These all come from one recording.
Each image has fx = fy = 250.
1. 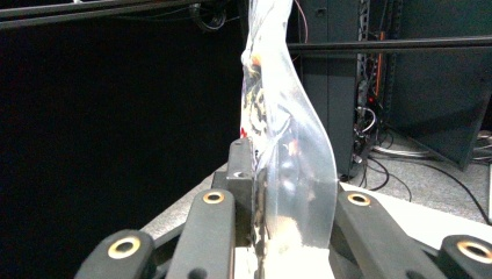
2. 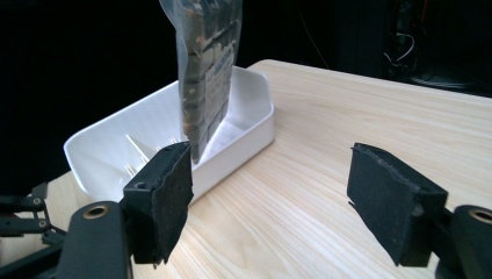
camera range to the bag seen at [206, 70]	23.8 centimeters
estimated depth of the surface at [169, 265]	24.9 centimeters
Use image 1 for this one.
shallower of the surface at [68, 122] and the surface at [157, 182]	the surface at [68, 122]
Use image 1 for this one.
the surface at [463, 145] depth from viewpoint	115.7 centimeters
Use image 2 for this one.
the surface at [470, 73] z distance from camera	127.7 centimeters
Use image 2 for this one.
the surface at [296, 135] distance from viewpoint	35.7 centimeters
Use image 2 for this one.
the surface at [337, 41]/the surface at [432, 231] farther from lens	the surface at [337, 41]
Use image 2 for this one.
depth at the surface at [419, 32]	139.8 centimeters
